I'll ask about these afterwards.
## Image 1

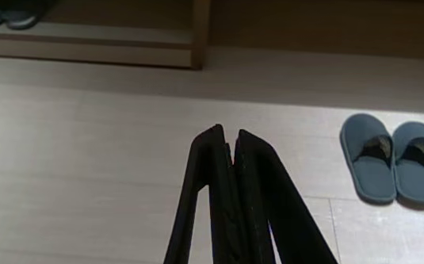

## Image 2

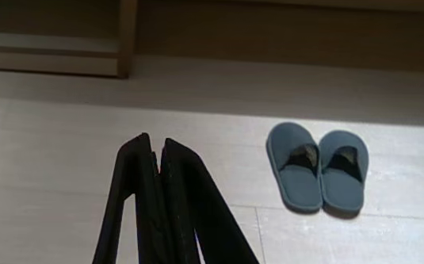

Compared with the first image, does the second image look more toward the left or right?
Right
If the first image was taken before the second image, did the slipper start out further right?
Yes
